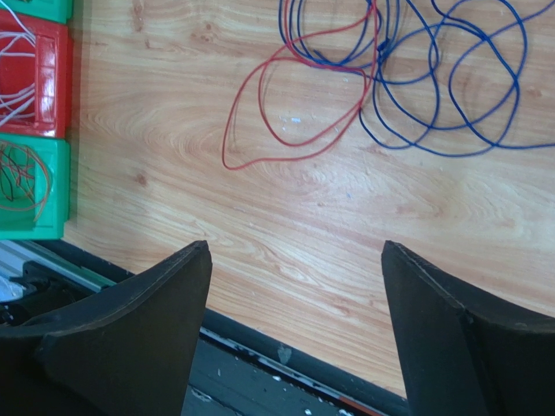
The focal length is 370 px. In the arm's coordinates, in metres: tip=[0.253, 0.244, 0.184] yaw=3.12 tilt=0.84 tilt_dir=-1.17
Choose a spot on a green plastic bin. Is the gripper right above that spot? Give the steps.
Green plastic bin: pixel (4, 224)
Going straight down, the gripper lands at: (385, 202)
Gap right in the picture: about -0.431 m
Gap up in the picture: about -0.037 m
Picture right, in the arm's axes = (cos(yaw), sin(yaw)) = (cos(3.12), sin(3.12)) = (-1.000, 0.022)
Picture up, in the arm's axes = (-sin(yaw), cos(yaw)) = (-0.022, -1.000)
Move = gap right * picture right + gap up * picture up = -0.431 * (-1.000, 0.022) + (-0.037) * (-0.022, -1.000) = (0.432, 0.028) m
Goal = tip + move = (0.253, 0.244) + (0.432, 0.028) = (0.685, 0.272) m
Distance to move = sqrt(0.432^2 + 0.028^2) = 0.433 m
Lined up (within 0.02 m)? 0.433 >= 0.02, so no
